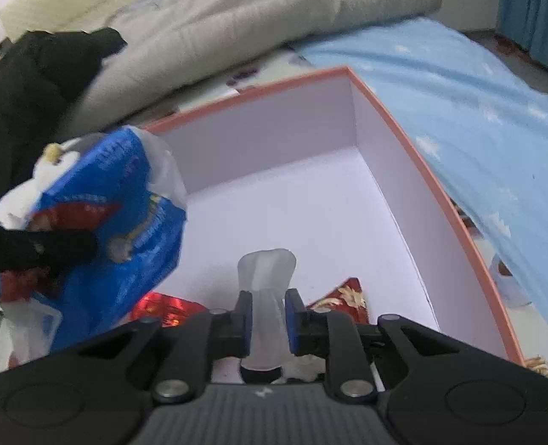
Check the photo: how much farther is the black jacket near (27, 87) than the box near (397, 132)? No need to be exact. Reply in plain English. Answer: My estimate is 155mm.
Estimate depth: pixel (261, 292). No need to be exact. Reply in plain English. Answer: That's 142mm.
At what distance from the camera does pixel (133, 147) appear? No need to be exact. Reply in plain English. Answer: I'd estimate 165mm.
Guess how far the translucent soft cup near (267, 270) is from the lens. No need to be exact. Reply in plain English. Answer: I'd estimate 149mm.
pixel (125, 173) further than 400mm from cam Answer: no
